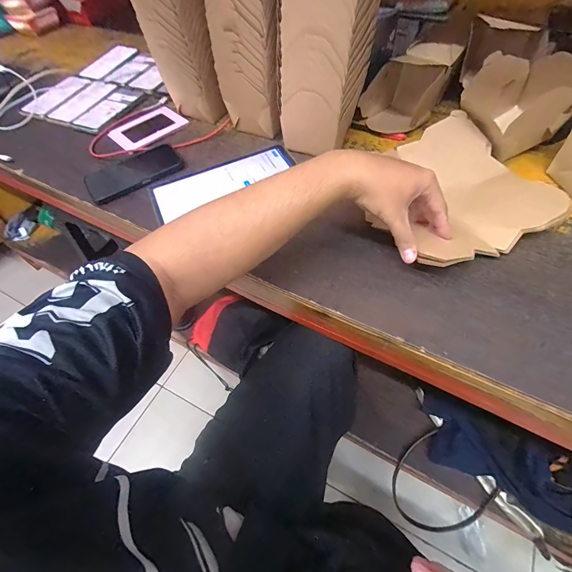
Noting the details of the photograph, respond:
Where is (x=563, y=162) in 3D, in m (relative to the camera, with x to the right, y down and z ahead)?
(0.420, -0.186, 0.482)

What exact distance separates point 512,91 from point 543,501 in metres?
0.804

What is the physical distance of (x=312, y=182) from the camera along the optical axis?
0.333 m

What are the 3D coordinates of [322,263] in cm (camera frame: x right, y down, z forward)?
(5.2, -3.1, 45.2)

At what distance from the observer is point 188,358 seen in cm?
125.6

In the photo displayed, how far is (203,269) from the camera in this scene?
339mm

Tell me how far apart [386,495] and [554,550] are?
36.9 centimetres

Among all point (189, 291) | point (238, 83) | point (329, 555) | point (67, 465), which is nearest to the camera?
point (67, 465)

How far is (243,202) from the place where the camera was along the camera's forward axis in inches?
13.20

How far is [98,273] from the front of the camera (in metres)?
0.275

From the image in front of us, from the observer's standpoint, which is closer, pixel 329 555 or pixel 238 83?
pixel 329 555

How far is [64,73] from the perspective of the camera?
0.757 meters

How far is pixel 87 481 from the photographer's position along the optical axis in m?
0.200

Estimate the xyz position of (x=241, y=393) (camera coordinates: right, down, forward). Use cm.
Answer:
(-6.9, 16.5, 48.9)

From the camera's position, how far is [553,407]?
327 millimetres

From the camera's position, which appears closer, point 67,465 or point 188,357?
point 67,465

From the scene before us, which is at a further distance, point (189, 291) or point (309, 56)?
point (309, 56)

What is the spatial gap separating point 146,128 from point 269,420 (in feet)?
2.012

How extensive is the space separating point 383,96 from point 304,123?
19.5cm

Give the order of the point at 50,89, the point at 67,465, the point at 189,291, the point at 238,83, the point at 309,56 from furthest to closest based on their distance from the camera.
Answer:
the point at 50,89, the point at 238,83, the point at 309,56, the point at 189,291, the point at 67,465

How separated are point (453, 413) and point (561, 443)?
18.98 inches

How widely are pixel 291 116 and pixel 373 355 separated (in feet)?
1.360

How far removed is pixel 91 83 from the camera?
75.8 centimetres
